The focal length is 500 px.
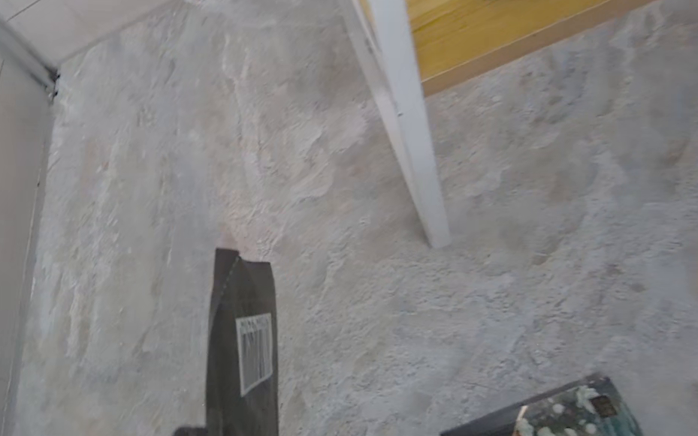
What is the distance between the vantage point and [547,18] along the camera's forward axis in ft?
0.67

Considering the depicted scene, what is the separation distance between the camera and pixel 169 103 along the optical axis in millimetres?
491

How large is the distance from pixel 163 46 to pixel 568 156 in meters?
0.41

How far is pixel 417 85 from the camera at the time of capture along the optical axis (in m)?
0.20

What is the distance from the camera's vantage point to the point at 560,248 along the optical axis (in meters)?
0.34

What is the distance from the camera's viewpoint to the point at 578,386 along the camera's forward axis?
1.037 feet

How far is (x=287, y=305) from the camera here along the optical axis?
0.37 meters

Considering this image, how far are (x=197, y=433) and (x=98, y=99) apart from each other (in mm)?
544

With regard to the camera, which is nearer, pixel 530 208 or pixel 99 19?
pixel 530 208

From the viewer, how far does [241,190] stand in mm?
420

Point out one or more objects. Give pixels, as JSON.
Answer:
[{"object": "black tea bag", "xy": [240, 309]}]

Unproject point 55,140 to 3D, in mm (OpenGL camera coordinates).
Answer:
(-344, 82, -527)

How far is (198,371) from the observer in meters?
0.37

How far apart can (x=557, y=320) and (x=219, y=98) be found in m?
0.32

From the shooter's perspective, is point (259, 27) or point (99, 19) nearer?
point (259, 27)

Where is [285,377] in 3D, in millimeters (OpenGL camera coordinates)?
(-47, -100, -354)

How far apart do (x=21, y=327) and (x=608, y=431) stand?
45.6cm

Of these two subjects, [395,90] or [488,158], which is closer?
[395,90]
